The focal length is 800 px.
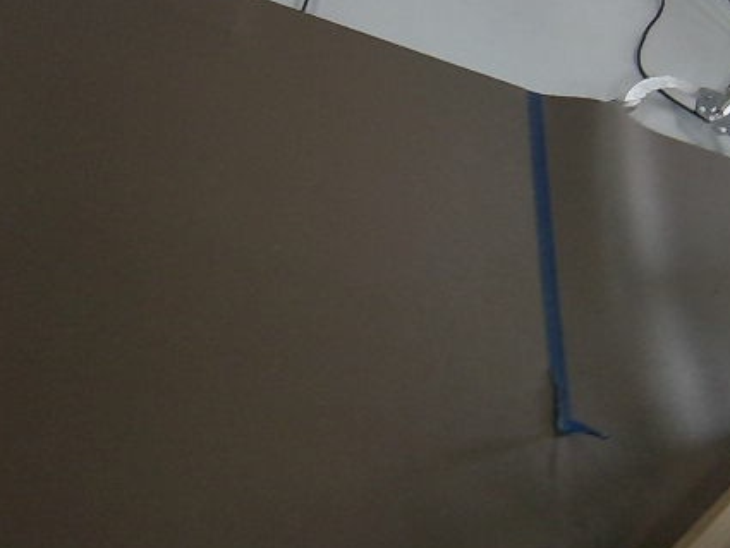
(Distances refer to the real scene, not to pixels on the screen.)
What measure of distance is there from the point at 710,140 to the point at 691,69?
0.086 meters

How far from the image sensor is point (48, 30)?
392 mm

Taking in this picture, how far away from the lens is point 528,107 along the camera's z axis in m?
0.495

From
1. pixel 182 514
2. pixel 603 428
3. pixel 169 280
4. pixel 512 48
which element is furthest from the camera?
pixel 512 48

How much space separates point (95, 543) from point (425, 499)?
0.464 ft

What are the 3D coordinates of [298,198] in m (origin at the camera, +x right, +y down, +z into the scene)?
(-0.034, -0.039, 0.406)

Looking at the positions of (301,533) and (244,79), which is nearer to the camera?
(301,533)

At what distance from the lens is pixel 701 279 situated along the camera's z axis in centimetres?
48.9

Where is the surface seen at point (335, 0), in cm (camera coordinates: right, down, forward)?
(-2.3, -21.6, 62.0)

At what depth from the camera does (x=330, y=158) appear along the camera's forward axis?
424 mm

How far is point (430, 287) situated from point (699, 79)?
0.487 metres

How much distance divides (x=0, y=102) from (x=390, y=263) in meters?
0.202

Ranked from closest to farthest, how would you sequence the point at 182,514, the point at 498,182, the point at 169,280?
1. the point at 182,514
2. the point at 169,280
3. the point at 498,182

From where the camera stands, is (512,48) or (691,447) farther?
(512,48)

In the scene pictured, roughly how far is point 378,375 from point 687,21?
1.974 feet

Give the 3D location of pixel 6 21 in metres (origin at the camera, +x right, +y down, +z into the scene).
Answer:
(-0.176, -0.124, 0.386)

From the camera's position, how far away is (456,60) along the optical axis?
0.643 metres

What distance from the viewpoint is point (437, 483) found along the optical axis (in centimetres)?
37.1

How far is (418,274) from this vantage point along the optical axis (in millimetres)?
414

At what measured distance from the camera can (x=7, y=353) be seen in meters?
0.327

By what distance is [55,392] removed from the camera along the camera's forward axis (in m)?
0.328

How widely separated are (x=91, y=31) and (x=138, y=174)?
85 millimetres

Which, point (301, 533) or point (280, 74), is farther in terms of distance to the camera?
point (280, 74)
